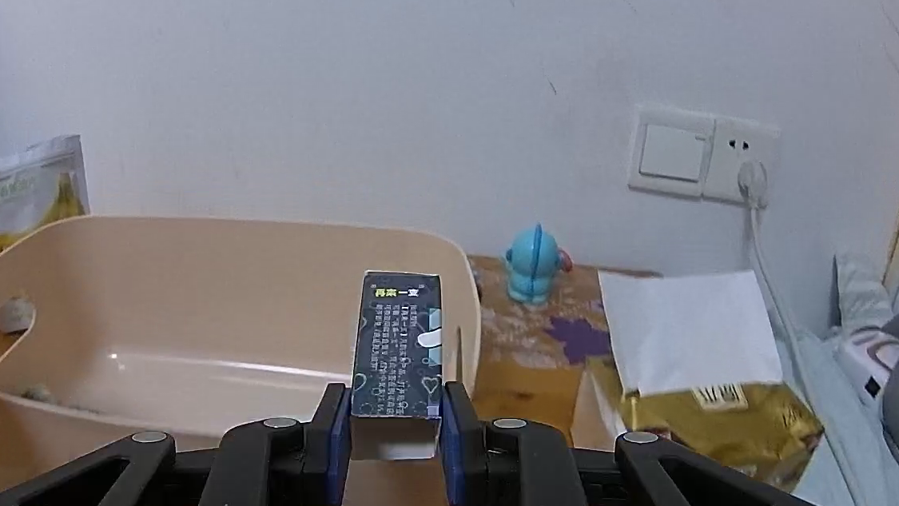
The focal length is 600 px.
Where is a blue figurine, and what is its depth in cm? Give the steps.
Location: (531, 259)
Endpoints: (510, 297), (554, 238)
Size in pixels = √((554 − 510)² + (297 − 238)²) = 74 px
Actual size ≈ 6.9 cm
Depth = focal length × actual size ÷ size in pixels = 600 × 6.9 ÷ 74 = 55.9 cm
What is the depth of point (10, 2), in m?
0.571
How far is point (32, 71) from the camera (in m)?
0.607
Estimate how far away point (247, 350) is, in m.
0.426
